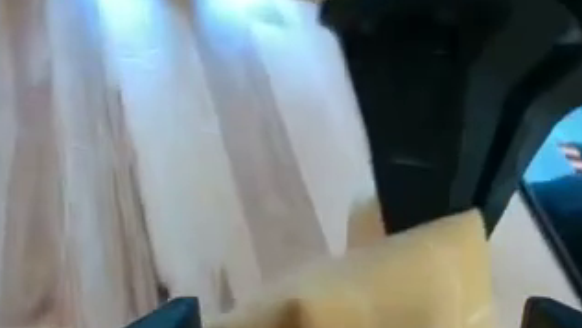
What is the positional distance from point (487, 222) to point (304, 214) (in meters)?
0.168

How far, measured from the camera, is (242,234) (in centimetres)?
28.9

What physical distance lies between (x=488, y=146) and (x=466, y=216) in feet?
0.066

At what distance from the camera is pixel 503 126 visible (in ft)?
0.506

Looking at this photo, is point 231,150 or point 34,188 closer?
point 34,188

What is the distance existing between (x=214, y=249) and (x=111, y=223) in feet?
0.157

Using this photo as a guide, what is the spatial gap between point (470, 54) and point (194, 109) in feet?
0.695

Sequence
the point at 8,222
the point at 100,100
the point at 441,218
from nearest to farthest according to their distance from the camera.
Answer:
the point at 441,218 → the point at 8,222 → the point at 100,100

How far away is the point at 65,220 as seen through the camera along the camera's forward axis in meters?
0.250

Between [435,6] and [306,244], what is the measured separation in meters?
0.186

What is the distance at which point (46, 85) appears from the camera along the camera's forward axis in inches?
11.53

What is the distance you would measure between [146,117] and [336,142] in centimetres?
11.9

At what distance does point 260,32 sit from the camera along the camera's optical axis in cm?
40.9

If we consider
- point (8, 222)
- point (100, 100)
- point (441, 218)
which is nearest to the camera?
point (441, 218)

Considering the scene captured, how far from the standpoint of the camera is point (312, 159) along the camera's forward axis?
350mm

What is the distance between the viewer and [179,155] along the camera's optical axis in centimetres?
30.4

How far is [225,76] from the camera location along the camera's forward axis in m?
0.362

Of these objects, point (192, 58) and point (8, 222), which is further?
point (192, 58)

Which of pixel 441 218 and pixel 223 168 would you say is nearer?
pixel 441 218

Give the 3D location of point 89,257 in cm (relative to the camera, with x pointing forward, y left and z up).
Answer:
(24.3, 8.3, -3.9)

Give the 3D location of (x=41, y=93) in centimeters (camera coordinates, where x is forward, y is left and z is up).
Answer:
(28.8, 11.9, 3.3)

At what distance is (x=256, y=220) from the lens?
300mm

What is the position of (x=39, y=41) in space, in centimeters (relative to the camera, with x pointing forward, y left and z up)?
(31.0, 12.8, 6.2)
